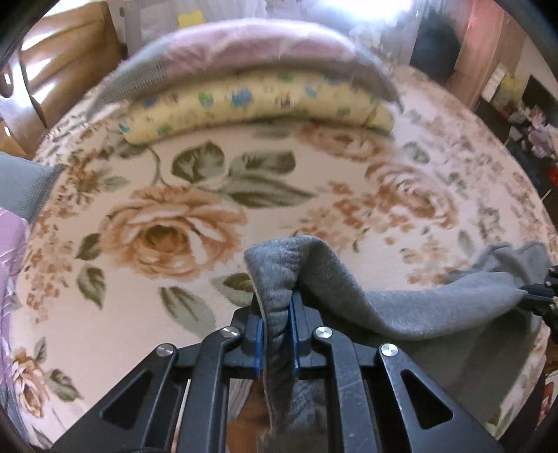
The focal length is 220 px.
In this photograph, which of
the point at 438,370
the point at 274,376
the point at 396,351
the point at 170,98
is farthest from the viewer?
the point at 170,98

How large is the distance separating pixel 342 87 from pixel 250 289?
0.349 meters

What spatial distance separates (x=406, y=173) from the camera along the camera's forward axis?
30.4 cm

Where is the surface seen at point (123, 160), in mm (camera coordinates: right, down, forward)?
(-257, -127, 278)

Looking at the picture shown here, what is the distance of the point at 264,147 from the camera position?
30.0 cm

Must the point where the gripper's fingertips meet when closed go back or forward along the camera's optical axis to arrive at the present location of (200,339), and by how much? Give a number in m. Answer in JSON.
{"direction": "forward", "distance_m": 0.037}

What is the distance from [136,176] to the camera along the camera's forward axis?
0.259 m

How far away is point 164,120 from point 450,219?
0.481 m

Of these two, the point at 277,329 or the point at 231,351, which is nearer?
the point at 231,351

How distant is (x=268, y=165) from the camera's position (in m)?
0.281

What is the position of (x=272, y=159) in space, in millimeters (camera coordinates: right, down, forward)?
(-5, -107, 288)

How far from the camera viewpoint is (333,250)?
0.228 m

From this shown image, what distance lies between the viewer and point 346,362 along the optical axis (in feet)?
0.199

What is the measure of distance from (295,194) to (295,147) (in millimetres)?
95

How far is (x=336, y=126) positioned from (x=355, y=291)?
33.2 centimetres

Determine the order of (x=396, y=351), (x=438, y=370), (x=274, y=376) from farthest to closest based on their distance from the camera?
(x=438, y=370)
(x=274, y=376)
(x=396, y=351)

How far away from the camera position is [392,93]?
31.0 cm

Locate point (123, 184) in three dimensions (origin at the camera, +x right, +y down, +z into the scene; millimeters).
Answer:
(-225, -75, 251)

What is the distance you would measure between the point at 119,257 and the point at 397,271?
321 mm

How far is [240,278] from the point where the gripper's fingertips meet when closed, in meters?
0.080

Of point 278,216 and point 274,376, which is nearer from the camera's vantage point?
point 274,376

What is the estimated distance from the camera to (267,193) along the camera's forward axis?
0.256 m

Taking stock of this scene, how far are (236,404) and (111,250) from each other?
0.217m

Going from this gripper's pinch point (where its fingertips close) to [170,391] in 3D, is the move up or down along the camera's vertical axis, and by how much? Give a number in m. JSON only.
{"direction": "down", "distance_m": 0.018}

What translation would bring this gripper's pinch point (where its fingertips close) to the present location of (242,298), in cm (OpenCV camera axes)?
(-3.1, 2.4, 6.2)

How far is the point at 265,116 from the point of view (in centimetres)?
30.8

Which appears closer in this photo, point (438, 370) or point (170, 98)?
point (438, 370)
